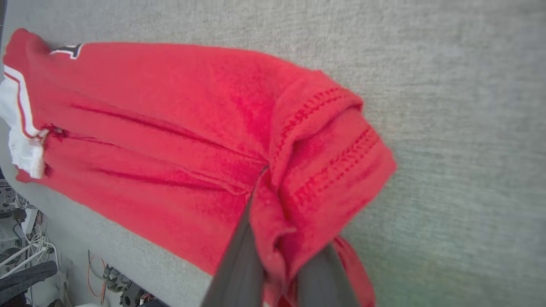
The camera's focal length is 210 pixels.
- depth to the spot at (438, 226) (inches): 3.2
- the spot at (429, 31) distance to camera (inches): 3.0
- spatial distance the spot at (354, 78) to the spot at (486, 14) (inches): 1.9
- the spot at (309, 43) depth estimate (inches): 3.6
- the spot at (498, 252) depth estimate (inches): 2.9
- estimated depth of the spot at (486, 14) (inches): 2.7
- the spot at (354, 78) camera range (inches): 3.4
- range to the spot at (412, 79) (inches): 3.1
